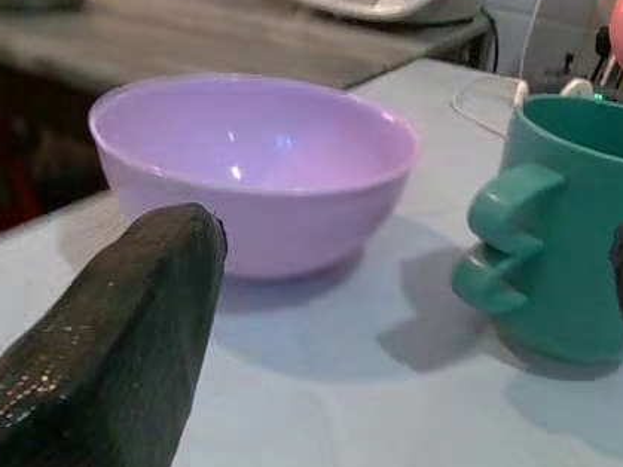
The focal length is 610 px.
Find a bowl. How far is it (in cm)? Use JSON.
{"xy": [254, 168], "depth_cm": 32.2}
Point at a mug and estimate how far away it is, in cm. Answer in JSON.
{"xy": [598, 222], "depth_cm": 19.8}
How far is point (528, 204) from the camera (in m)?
0.197
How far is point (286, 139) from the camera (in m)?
0.327
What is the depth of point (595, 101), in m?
0.254
